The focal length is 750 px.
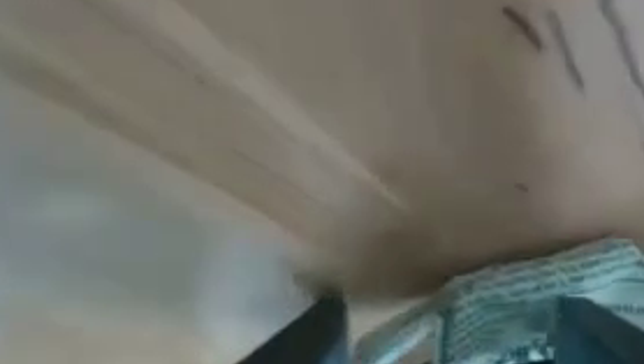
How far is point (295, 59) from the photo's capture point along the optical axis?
0.062 metres

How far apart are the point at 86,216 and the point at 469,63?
0.039 m

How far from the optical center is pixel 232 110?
6.6cm

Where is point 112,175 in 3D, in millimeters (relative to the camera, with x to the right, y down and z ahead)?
(-19, -1, 70)

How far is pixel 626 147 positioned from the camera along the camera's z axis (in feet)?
0.287

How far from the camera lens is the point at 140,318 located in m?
0.095

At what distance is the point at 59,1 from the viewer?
0.053 metres

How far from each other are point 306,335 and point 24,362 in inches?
1.38

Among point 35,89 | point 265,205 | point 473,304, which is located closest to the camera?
point 35,89

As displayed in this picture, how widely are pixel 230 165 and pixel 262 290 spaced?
2.8 centimetres

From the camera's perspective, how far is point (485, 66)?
0.069 meters

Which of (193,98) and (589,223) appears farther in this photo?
(589,223)

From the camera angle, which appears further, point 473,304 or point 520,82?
point 473,304

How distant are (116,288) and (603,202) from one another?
0.063m

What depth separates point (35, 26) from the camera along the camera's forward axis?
54mm

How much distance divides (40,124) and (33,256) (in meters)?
0.019

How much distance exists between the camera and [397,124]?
7.2 centimetres

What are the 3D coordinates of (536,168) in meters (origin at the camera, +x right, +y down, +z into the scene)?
(0.025, -0.002, 0.087)

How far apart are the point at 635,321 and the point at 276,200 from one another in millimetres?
60

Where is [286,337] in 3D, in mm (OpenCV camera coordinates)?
(-4, 19, 90)

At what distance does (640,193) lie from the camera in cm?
9.9

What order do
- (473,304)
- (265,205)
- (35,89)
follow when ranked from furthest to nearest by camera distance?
1. (473,304)
2. (265,205)
3. (35,89)

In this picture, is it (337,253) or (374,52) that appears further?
(337,253)
